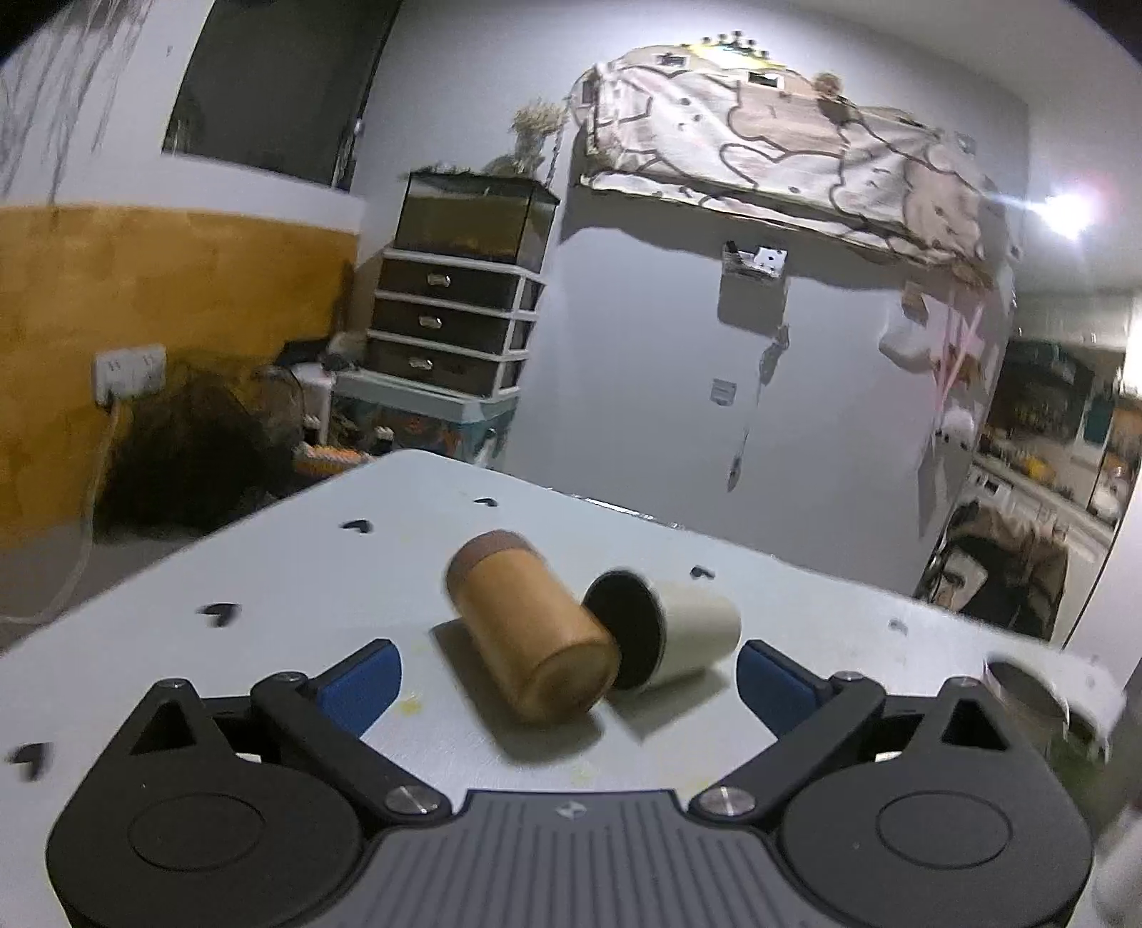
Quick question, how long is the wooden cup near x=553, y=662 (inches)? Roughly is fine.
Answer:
Looks like 5 in.
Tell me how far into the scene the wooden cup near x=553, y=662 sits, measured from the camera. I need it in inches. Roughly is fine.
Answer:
The depth is 11 in.
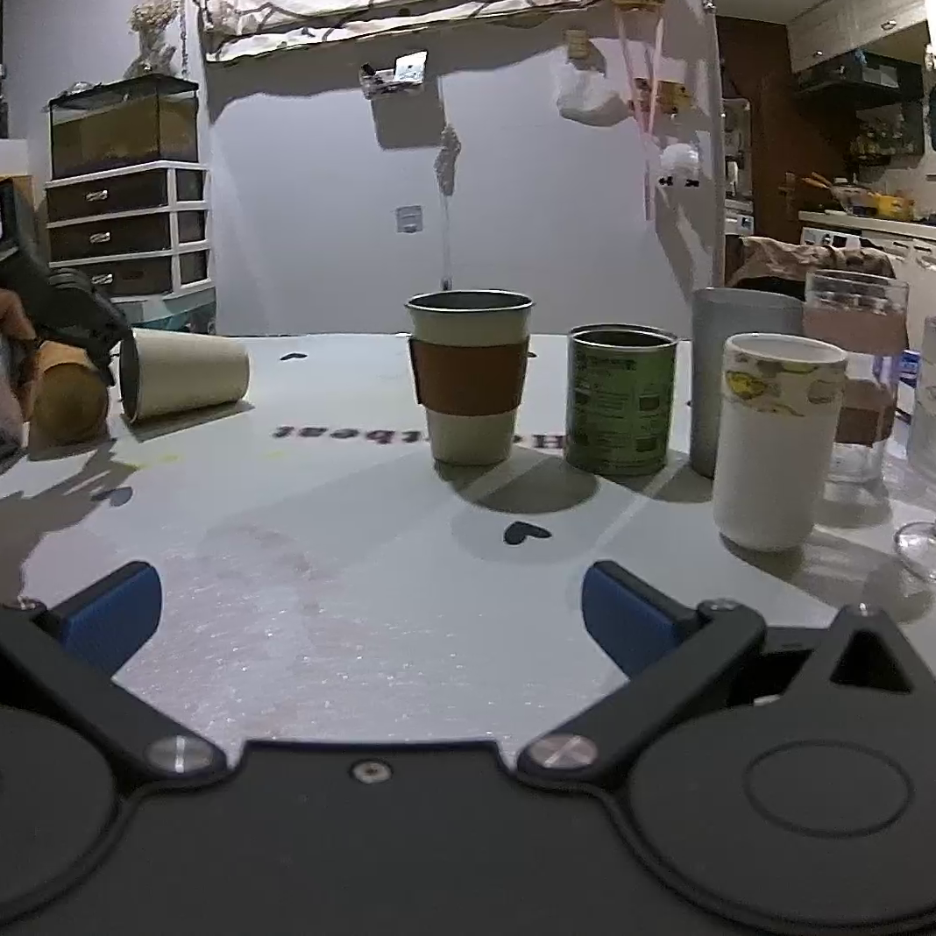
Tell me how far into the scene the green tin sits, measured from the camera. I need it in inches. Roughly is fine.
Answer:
The depth is 14 in.
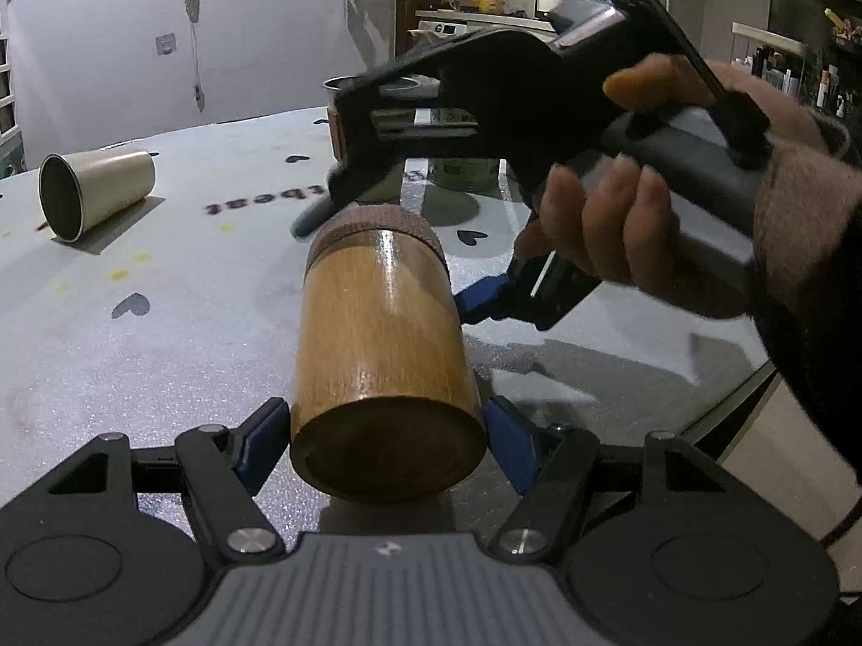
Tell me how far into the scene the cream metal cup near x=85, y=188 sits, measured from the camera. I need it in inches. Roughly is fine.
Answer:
The depth is 12 in.
